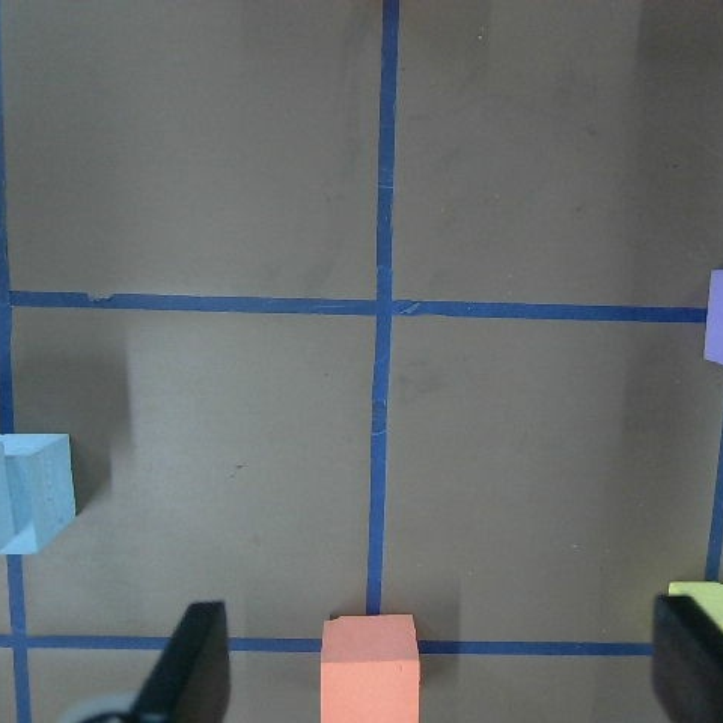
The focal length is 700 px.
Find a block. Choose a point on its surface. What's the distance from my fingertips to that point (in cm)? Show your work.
Where the fingertips would meet: at (435, 613), depth: about 16.0 cm
Block: at (369, 654), depth: about 44.2 cm
Forward = object depth - fingertip depth = 44.2 - 16.0 = 28.2 cm
Right of the fingertips: about -2.1 cm
Down from the fingertips: about 12.7 cm
Straight-line distance = sqrt(forward^2 + right^2 + down^2) = sqrt(28.2^2 + (-2.1)^2 + 12.7^2) = 31.0 cm
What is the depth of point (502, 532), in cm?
48.2
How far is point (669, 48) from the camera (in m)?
0.435
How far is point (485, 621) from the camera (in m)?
0.492
